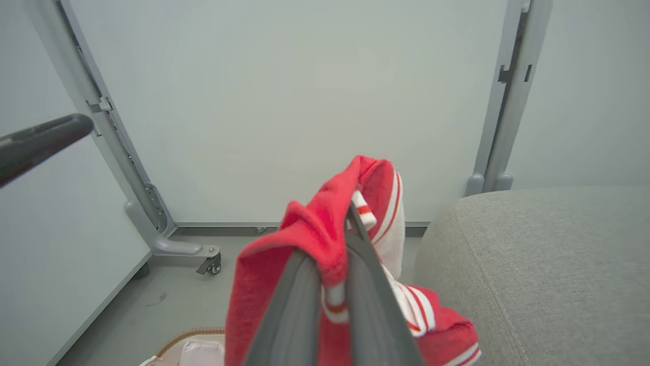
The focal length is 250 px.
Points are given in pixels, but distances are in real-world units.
Prompt: Can you measure the spot at pixel x=197, y=40 to the spot at pixel x=597, y=273? Reply in plain English.
Response: I'd say 75.4cm.

Prompt: What's the depth to the spot at pixel x=408, y=162? Reply in plain English.
Response: Somewhere near 64.1cm.

Prompt: Which is at less depth: the spot at pixel x=526, y=269 or the spot at pixel x=197, y=40? Reply in plain English.
Response: That's the spot at pixel x=526, y=269.

Prompt: what is distance of the spot at pixel x=502, y=61 to the camera
Reply in plain English.
Response: Around 50.7cm.

